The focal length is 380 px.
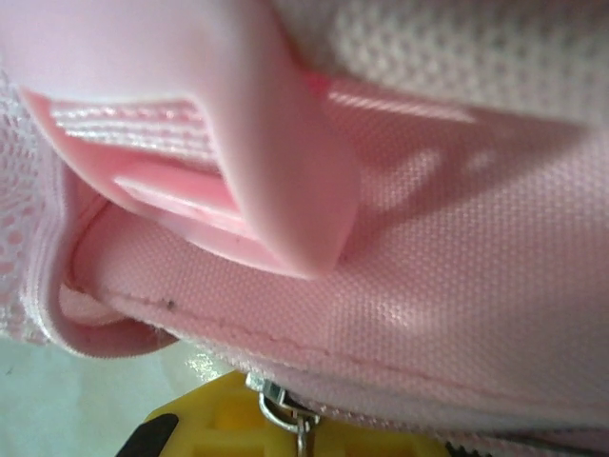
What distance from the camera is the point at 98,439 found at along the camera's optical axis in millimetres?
110

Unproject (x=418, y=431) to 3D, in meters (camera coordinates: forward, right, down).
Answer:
(0.055, 0.017, 0.030)

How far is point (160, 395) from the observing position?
0.108 metres

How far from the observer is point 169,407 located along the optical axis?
0.219 ft

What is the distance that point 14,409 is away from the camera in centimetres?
12.2

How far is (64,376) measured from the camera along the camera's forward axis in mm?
119

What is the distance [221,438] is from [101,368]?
0.077 meters

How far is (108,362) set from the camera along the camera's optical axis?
116 millimetres

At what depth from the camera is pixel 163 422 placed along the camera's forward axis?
61mm

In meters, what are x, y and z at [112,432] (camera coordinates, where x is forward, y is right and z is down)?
(0.109, -0.057, 0.059)

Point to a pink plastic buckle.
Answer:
(266, 162)

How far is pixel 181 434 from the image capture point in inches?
2.29
